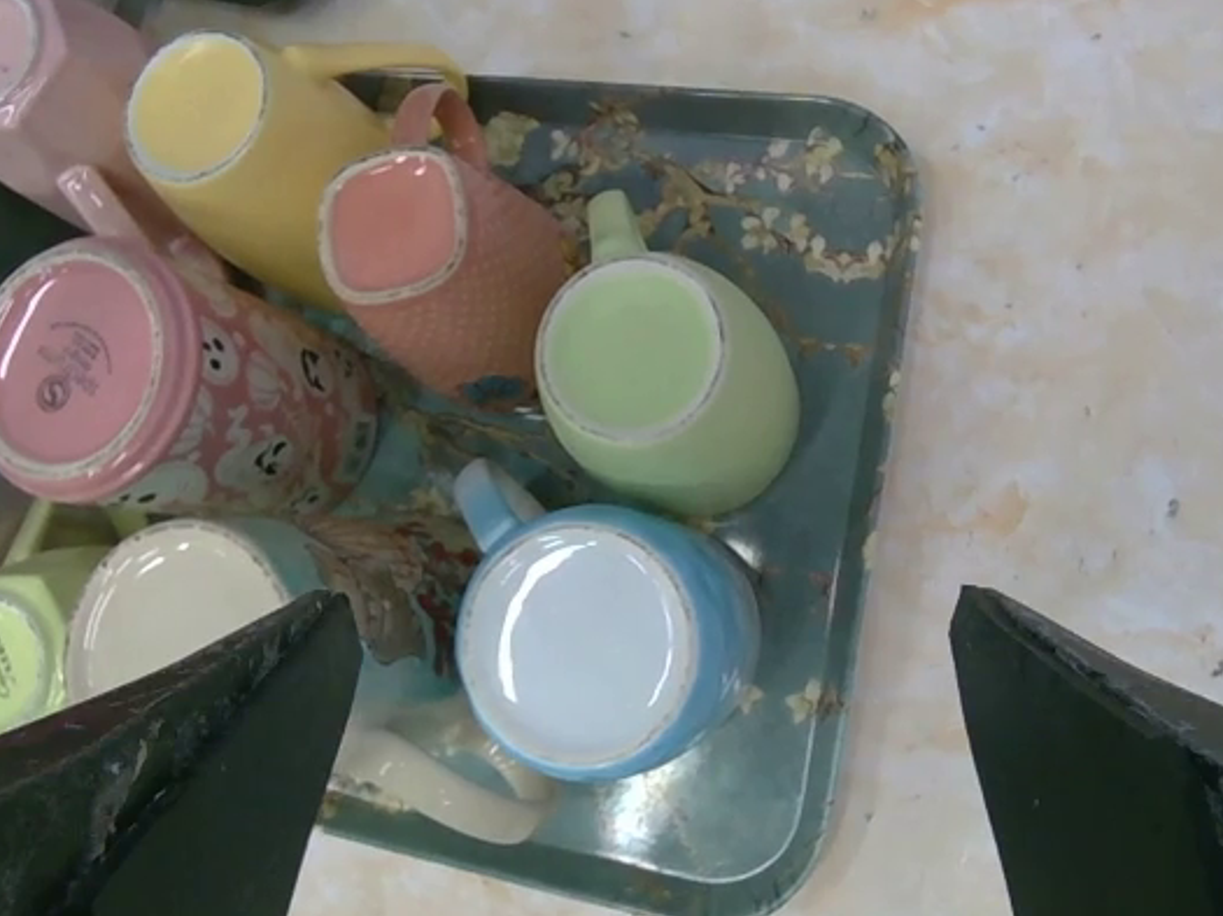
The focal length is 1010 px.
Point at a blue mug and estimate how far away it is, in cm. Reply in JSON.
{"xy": [606, 611], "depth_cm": 29.5}
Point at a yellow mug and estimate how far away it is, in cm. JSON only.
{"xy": [248, 127], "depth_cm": 32.6}
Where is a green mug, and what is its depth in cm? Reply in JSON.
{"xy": [660, 355], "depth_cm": 28.8}
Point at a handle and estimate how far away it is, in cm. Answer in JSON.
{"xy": [495, 504], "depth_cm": 32.5}
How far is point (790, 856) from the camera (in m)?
0.357
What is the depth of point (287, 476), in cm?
36.9
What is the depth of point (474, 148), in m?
0.381
